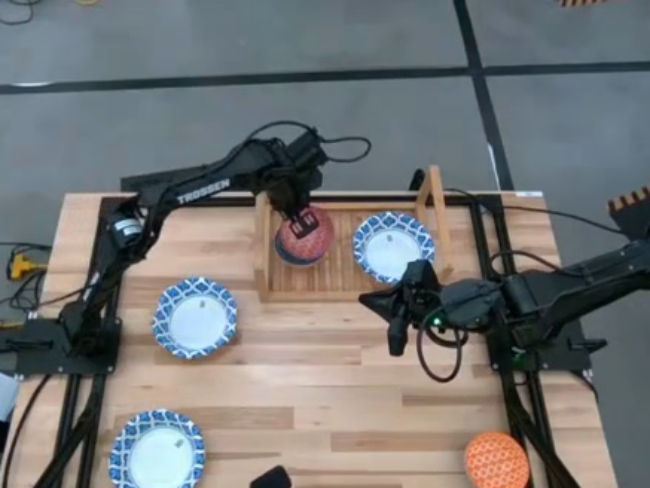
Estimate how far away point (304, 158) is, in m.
0.850
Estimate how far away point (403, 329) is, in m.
0.691
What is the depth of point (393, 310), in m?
0.740
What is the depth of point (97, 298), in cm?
85.6
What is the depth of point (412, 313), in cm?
73.6
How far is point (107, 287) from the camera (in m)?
0.846
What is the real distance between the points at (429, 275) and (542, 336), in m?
0.324
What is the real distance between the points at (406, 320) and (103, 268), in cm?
51.9
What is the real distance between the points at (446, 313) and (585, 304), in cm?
29.4
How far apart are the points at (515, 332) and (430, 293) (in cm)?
34.6
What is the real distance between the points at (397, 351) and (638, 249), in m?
0.372
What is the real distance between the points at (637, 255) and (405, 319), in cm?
33.9
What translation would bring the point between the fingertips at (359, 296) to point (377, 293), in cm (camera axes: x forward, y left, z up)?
-1.2, -2.8, 0.6
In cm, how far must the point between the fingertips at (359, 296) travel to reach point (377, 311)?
4.2
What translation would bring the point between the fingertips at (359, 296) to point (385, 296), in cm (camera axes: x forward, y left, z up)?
-1.4, -4.3, 0.1
